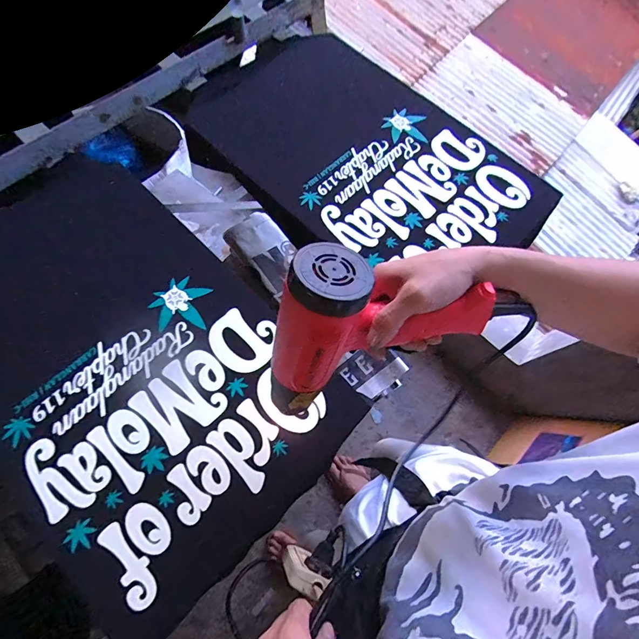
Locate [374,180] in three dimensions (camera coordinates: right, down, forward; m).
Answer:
(0.101, -0.256, 0.681)

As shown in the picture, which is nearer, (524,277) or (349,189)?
(524,277)

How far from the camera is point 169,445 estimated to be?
502 mm

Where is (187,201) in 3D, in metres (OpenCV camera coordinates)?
(-0.483, -0.430, 1.351)

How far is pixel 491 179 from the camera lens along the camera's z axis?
696 mm

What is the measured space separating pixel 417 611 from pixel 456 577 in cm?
4.4

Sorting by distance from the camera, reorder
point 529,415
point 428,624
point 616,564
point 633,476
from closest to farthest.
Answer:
point 616,564, point 633,476, point 428,624, point 529,415

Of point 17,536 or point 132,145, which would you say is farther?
point 132,145

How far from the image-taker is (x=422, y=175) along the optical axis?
0.69 m

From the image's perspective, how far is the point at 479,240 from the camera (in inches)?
25.58

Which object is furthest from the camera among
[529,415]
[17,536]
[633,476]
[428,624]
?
[529,415]

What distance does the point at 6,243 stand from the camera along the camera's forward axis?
68.6cm

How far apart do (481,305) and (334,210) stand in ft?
1.26

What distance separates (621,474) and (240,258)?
2.998 feet

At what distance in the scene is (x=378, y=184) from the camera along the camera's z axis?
2.227ft

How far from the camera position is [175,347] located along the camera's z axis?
1.806 feet

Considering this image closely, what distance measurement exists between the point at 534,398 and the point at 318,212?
111.2cm

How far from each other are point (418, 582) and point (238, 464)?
25.7 centimetres

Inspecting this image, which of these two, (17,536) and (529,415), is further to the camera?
(529,415)

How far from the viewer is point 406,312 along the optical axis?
316 mm

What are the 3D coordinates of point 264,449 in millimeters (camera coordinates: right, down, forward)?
(-76, 178, 507)

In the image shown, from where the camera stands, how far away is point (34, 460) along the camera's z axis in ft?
1.60

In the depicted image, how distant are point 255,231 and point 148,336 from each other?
0.57 meters
